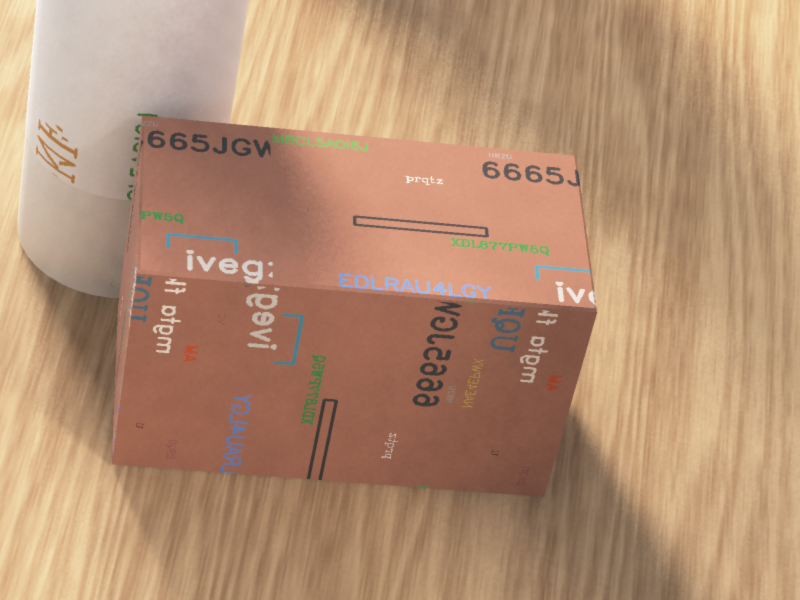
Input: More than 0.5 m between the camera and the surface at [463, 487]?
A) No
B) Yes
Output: B
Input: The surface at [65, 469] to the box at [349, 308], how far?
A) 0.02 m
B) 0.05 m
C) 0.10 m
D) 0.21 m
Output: C
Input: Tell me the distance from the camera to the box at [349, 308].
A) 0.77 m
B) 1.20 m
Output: A
